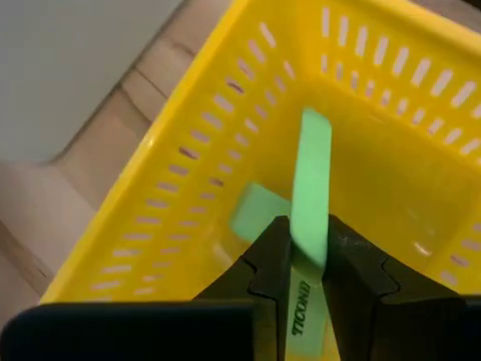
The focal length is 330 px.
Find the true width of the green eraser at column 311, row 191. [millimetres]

It's about 11 mm across.

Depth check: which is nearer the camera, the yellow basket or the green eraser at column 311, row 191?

The green eraser, by the look of it.

